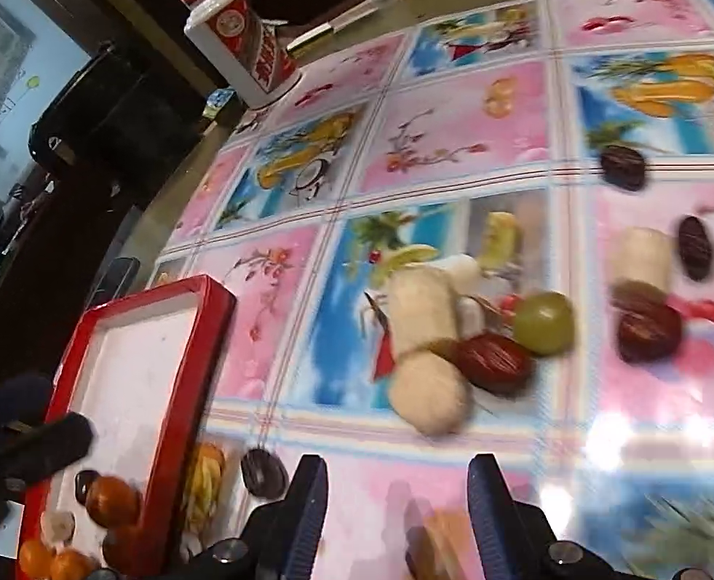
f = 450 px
**Question:** How much depth separates the green grape at <541, 322> from the white bottle at <244, 46>? Answer in a sentence.
**Answer:** Measured from the camera, the white bottle at <244, 46> sits behind the green grape at <541, 322> by 28.1 cm.

**Question:** How much depth separates the red-rimmed white tray at <210, 328> from point <470, 24>? Answer in a sentence.
**Answer:** Measured from the camera, point <470, 24> sits behind the red-rimmed white tray at <210, 328> by 10.9 cm.

**Question:** How much depth separates point <385, 338> from point <399, 183>? Answer in a sentence.
**Answer:** Measured from the camera, point <399, 183> sits behind point <385, 338> by 6.3 cm.

**Question:** How much depth separates point <573, 269> from point <182, 375>? Answer in a sentence.
**Answer:** Measured from the camera, point <182, 375> sits behind point <573, 269> by 6.1 cm.

**Question:** Given point <698, 292> and point <568, 276>, return the one farther from the camera. Answer in a sentence.
**Answer:** Looking at point <698, 292> and point <568, 276>, the one further back is point <568, 276>.

